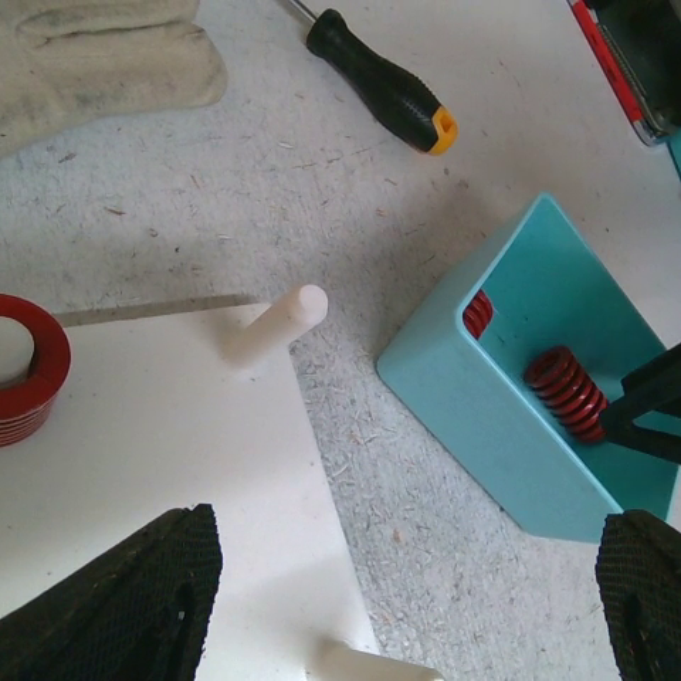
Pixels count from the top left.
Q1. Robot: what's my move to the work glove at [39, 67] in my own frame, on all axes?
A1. 13.3 cm to the left / 7.7 cm up / 14.1 cm forward

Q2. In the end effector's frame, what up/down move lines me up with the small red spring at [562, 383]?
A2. 7.7 cm down

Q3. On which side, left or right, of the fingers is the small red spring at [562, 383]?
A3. right

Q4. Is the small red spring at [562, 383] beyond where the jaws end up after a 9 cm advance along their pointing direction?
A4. yes

